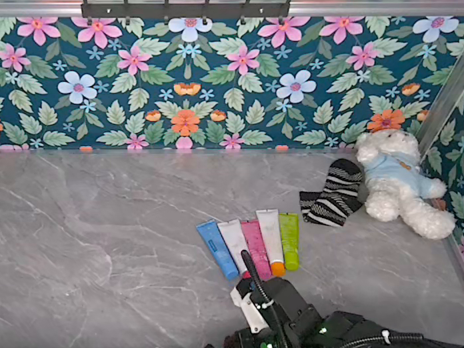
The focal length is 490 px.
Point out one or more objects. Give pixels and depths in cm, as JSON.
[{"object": "green Curaprox toothpaste tube", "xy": [290, 222], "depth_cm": 108.0}, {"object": "striped black white sock", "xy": [345, 190], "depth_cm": 111.9}, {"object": "white teddy bear", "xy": [398, 189], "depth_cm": 104.4}]
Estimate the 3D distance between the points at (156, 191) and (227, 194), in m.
0.165
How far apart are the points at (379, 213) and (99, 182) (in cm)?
61.8
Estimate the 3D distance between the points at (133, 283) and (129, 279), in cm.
1.2
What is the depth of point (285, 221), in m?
1.080
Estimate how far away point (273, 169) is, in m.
1.191
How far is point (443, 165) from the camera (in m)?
1.170
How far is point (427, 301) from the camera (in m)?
0.971
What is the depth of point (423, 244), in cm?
104.4
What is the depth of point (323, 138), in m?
1.230
